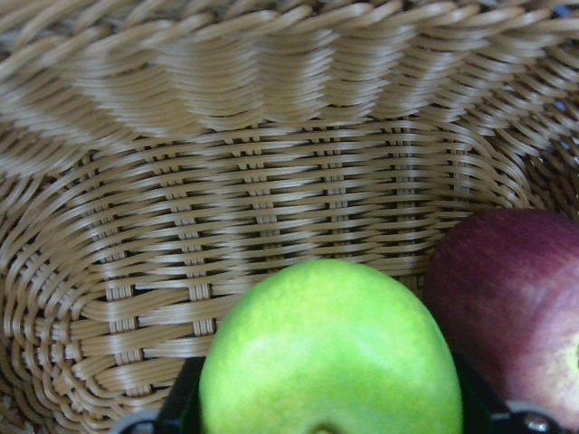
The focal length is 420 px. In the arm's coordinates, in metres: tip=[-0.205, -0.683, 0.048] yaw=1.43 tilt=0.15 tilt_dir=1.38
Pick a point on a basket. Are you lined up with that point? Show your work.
Basket: at (195, 146)
Where the gripper would land: (304, 331)
Error right in the picture ≈ -0.045 m
Error up in the picture ≈ 0.085 m
Picture right, in the arm's axes = (cos(yaw), sin(yaw)) = (cos(1.43), sin(1.43)) = (0.140, 0.990)
Picture up, in the arm's axes = (-sin(yaw), cos(yaw)) = (-0.990, 0.140)
Move = error right × picture right + error up × picture up = -0.045 × (0.140, 0.990) + 0.085 × (-0.990, 0.140) = (-0.090, -0.033) m
Target = tip + move = (-0.205, -0.683) + (-0.090, -0.033) = (-0.295, -0.716) m
Distance to move = √((-0.090)² + (-0.033)²) = 0.096 m
Lined up (within 0.02 m)? 0.096 ≥ 0.02, so no
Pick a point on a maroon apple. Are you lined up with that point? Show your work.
Maroon apple: at (501, 296)
Where the gripper would land: (304, 331)
Error right in the picture ≈ 0.058 m
Error up in the picture ≈ 0.031 m
Picture right, in the arm's axes = (cos(yaw), sin(yaw)) = (cos(1.43), sin(1.43)) = (0.140, 0.990)
Picture up, in the arm's axes = (-sin(yaw), cos(yaw)) = (-0.990, 0.140)
Move = error right × picture right + error up × picture up = 0.058 × (0.140, 0.990) + 0.031 × (-0.990, 0.140) = (-0.023, 0.062) m
Target = tip + move = (-0.205, -0.683) + (-0.023, 0.062) = (-0.228, -0.621) m
Distance to move = √((-0.023)² + 0.062²) = 0.066 m
Lined up (within 0.02 m)? 0.066 ≥ 0.02, so no
